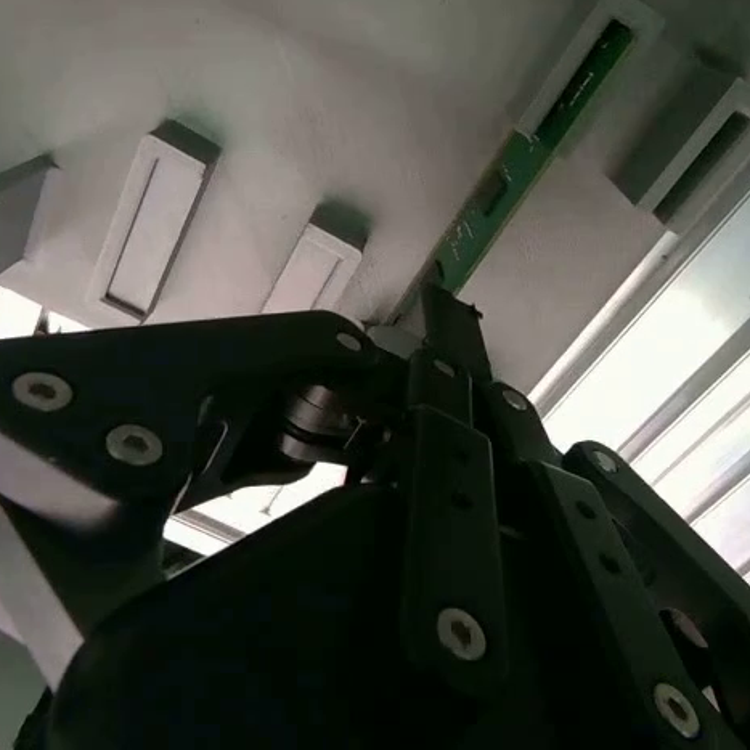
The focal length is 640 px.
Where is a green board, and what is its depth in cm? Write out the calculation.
Location: (522, 159)
Endpoints: (441, 278), (618, 21)
Size in the image = sqrt((618 - 441)**2 + (278 - 21)**2) = 312 px
Physical size ~ 7.3 cm
Depth = focal length * physical size / size in the image = 640 * 7.3 / 312 = 15.0 cm
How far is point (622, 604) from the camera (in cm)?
7.7
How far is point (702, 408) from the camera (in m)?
0.222
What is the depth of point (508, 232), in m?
0.184
